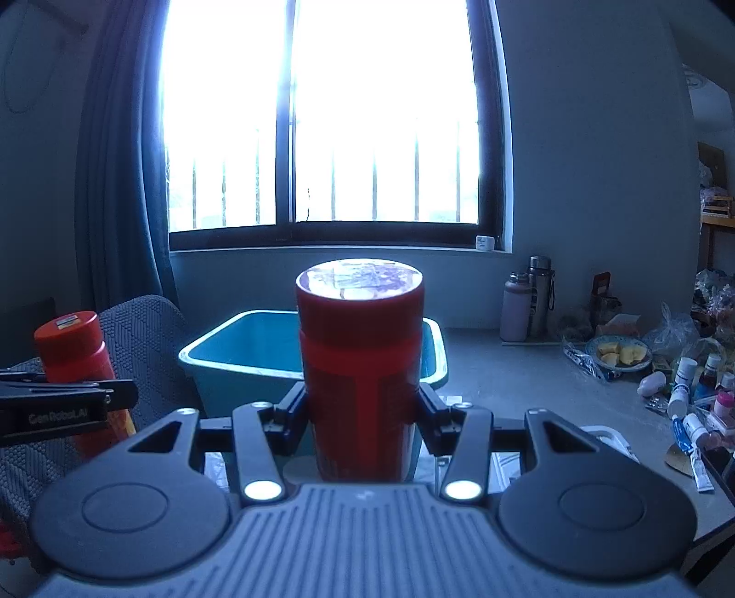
Say whether the spot at [291, 101] sits closer to the lens than the spot at [97, 225] does.
no
Straight-line distance, the spot at [228, 323] to the spot at [383, 425] (cm)? A rough figure will do.
Somewhere around 45 cm.
Report the depth value at the spot at [290, 284]. Use cm. A rough figure will do.
Somewhere near 105 cm.
What distance is the spot at [448, 393] from the camera at (cm)? A rough figure will do.
63 cm.
